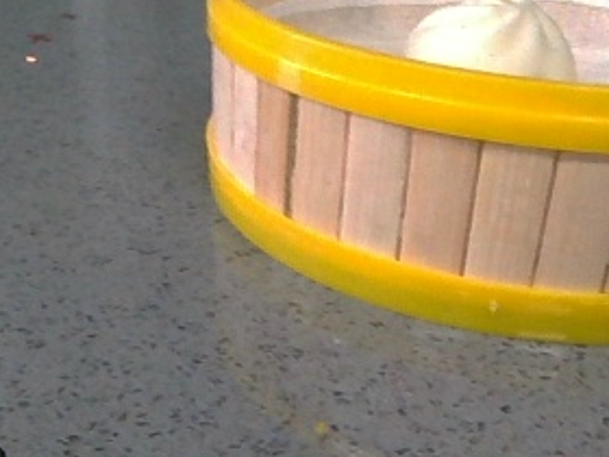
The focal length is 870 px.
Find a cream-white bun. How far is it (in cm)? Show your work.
Position in the image: (501, 33)
Edges: (423, 21), (563, 40)
Size in pixels = sqrt((563 - 423)**2 + (40 - 21)**2) = 141 px
Real size ~ 4.6 cm
Distance = focal length * real size / size in pixels = 870 * 4.6 / 141 = 28.4 cm
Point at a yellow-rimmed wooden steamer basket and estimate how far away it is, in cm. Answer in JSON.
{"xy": [581, 212], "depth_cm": 21.0}
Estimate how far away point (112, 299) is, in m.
0.239
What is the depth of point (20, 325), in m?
0.226
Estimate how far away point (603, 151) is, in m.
0.199
